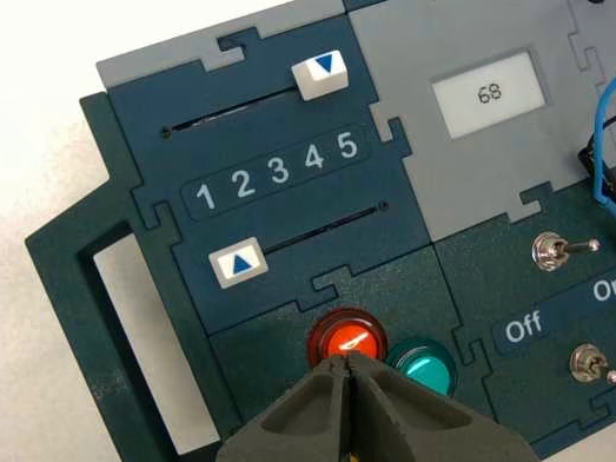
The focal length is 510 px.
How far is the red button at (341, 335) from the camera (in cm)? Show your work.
Actual size ≈ 3.1 cm
Opposite edges: (308, 339), (383, 331)
Size in the image = √((383 − 308)² + (339 − 331)²) = 75 px
Distance from the camera = focal length × actual size / size in the image = 510 × 3.1 / 75 = 21.1 cm
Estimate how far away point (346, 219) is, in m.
0.207
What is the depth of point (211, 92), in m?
0.196
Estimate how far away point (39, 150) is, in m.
0.264
